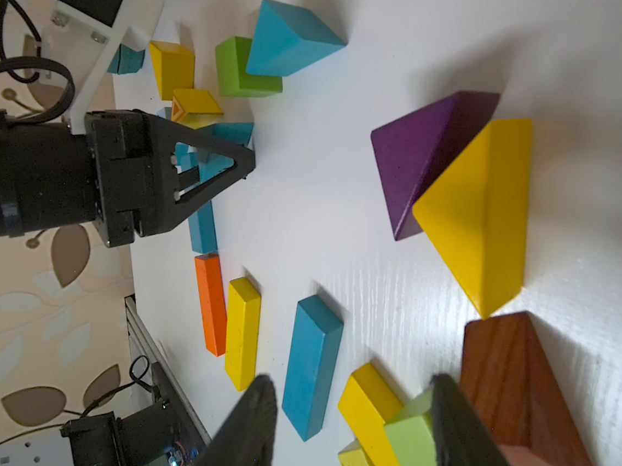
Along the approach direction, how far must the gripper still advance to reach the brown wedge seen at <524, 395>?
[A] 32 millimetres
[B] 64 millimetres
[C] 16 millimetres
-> [C] 16 millimetres
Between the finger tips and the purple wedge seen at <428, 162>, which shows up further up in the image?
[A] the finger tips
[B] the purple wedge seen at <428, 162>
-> [B] the purple wedge seen at <428, 162>
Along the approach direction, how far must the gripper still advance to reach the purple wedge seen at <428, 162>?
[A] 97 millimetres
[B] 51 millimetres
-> [B] 51 millimetres
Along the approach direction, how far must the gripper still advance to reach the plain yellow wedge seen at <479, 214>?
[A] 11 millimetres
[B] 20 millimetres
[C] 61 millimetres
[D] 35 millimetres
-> [D] 35 millimetres
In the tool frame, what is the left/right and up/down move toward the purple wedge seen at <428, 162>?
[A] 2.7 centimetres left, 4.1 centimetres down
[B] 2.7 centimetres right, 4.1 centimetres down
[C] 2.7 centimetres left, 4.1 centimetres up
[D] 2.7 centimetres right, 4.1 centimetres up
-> [D] 2.7 centimetres right, 4.1 centimetres up
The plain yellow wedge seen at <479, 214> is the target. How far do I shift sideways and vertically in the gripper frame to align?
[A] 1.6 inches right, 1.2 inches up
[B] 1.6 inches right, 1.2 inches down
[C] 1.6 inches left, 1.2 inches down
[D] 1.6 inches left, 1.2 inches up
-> [A] 1.6 inches right, 1.2 inches up
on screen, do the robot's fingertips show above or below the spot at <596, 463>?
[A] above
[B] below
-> [A] above
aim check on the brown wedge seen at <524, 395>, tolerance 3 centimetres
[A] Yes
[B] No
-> [B] No
